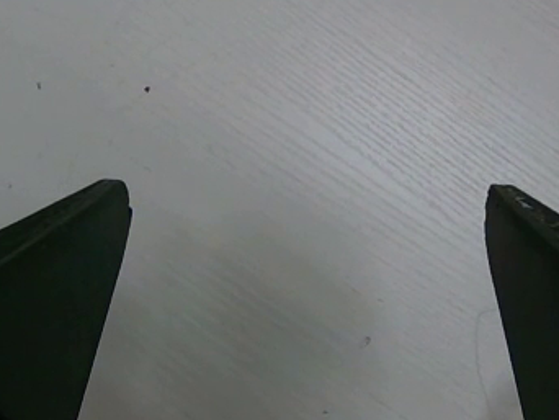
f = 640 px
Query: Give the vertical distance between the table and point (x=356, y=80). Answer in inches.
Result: 0.0
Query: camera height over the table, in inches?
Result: 10.3
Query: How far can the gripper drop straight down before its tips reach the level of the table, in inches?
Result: 4.4
